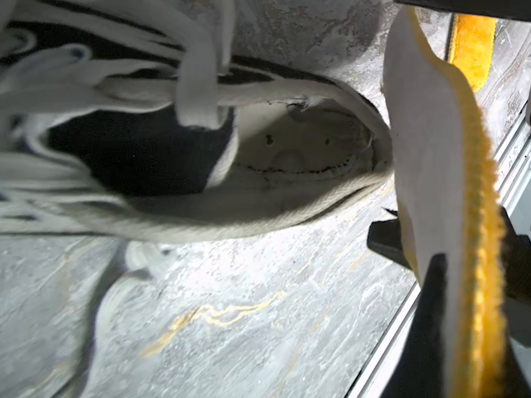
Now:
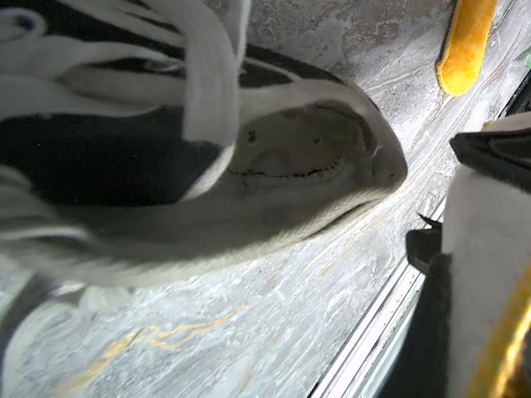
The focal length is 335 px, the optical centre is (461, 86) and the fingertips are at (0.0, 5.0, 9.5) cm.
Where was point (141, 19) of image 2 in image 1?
[157, 43]
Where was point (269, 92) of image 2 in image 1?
[250, 87]
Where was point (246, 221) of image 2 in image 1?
[266, 207]
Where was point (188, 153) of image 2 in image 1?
[203, 147]
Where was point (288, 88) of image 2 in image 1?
[269, 85]
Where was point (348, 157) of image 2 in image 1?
[357, 154]
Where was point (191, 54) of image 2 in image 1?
[182, 61]
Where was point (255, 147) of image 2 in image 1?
[273, 148]
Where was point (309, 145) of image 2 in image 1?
[321, 145]
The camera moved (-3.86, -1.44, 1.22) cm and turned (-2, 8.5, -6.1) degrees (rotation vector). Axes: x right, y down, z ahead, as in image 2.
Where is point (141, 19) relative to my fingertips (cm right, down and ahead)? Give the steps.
In image 1: (157, 43)
Lens distortion: small
Corrected for the turn = (157, 43) rotated by (2, -8.5, 6.1) degrees = (57, -18)
Disparity in x = 57 - 141 = -84 px
Pixels from centre = 57 - 461 = -404 px
Depth = (focal length · move right - pixels from centre · move ahead) / disparity = (335 · (-3.86) - (-404) · 1.22) / (-84) = (-1293.1 - (-492.88)) / (-84) = -800.22 / (-84) = 9.5 cm
Right of the camera = (x - centre x) · depth / focal length = (141 - 461) · 9.5 / 335 = -9.1 cm
Down from the camera = (y - centre y) · depth / focal length = (19 - 86) · 9.5 / 335 = -1.9 cm
From the fingertips = (right, down, depth) - fingertips = (-9.1, -1.9, 9.5) - (0.0, 5.0, 9.5) = (-9.1, -6.9, 0.0) cm
Between the fingers? no
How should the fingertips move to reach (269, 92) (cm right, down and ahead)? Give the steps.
In image 1: (250, 87)
Lens distortion: small
Corrected for the turn = (250, 87) rotated by (2, -8.5, 6.1) degrees = (174, 47)
Disparity in x = 174 - 269 = -95 px
Pixels from centre = 174 - 461 = -287 px
Depth = (focal length · move right - pixels from centre · move ahead) / disparity = (335 · (-3.86) - (-287) · 1.22) / (-95) = (-1293.1 - (-350.14)) / (-95) = -942.96 / (-95) = 9.9 cm
Right of the camera = (x - centre x) · depth / focal length = (269 - 461) · 9.9 / 335 = -5.7 cm
Down from the camera = (y - centre y) · depth / focal length = (92 - 86) · 9.9 / 335 = 0.2 cm
From the fingertips = (right, down, depth) - fingertips = (-5.7, 0.2, 9.9) - (0.0, 5.0, 9.5) = (-5.7, -4.8, 0.4) cm
Between the fingers? no
